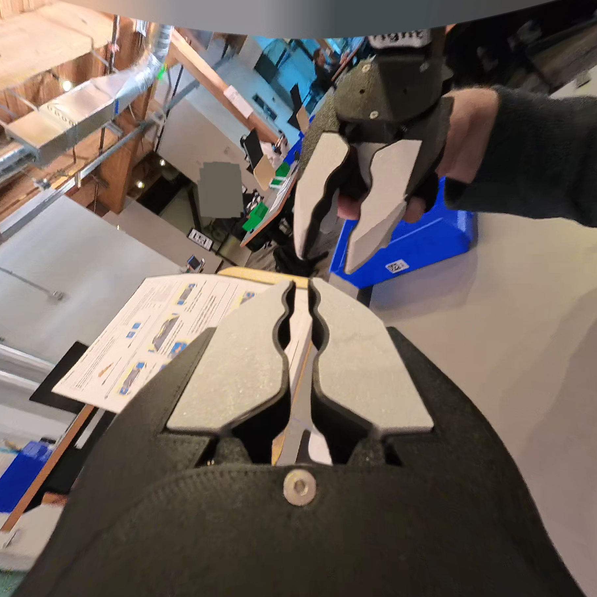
> Compared with the spot at (586,211), is the spot at (333,69) closer to the camera? True or false?
false
> How far are the spot at (110,150) and the spot at (586,211) from each other in meters? Round it.
5.6 meters
> Quick check: how far is the spot at (358,59) from the spot at (20,338) in meters? Round it.
6.5 meters
> I need to know which is nearer the camera, the spot at (20,338) or the spot at (519,100).
the spot at (519,100)
> Quick one: the spot at (364,138) or the spot at (358,59), which is farther out from the camera?
the spot at (358,59)
> Depth of the spot at (110,150) from the viewer in meters? Round it.
4.3 meters
> Estimate, in the real 3D scene, the distance from the spot at (333,69) to the spot at (364,138). Measure in meters. Round it.
5.5 meters
